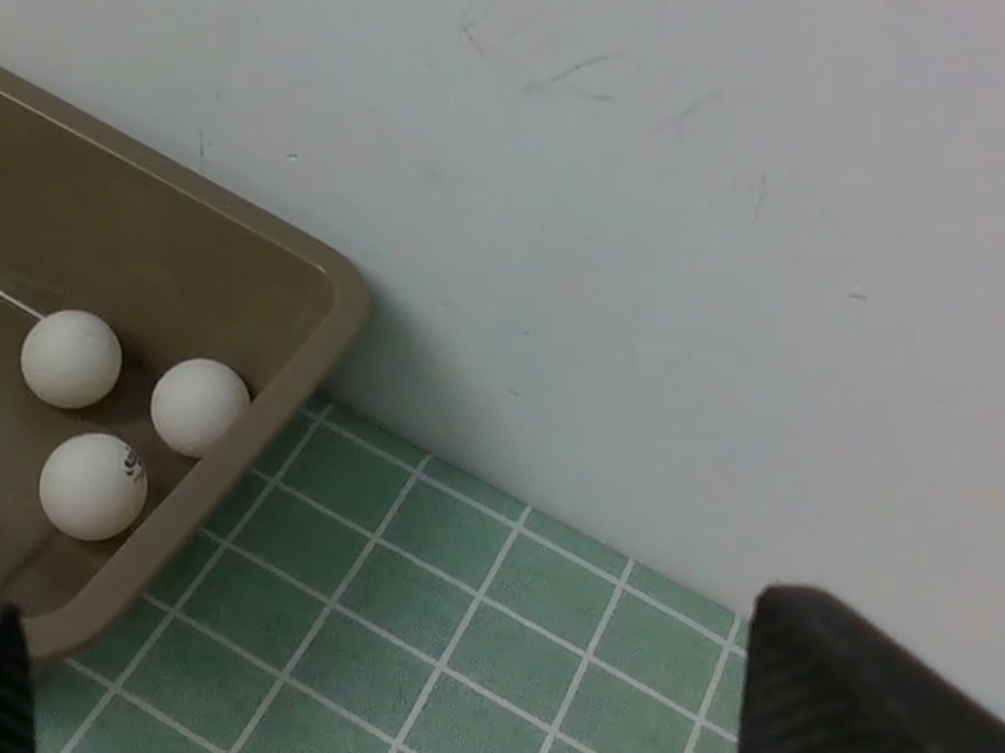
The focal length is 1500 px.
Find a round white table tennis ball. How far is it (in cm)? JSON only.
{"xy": [92, 480], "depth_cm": 55.2}
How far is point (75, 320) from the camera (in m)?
0.615
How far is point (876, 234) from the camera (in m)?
0.503
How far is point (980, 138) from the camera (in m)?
0.469
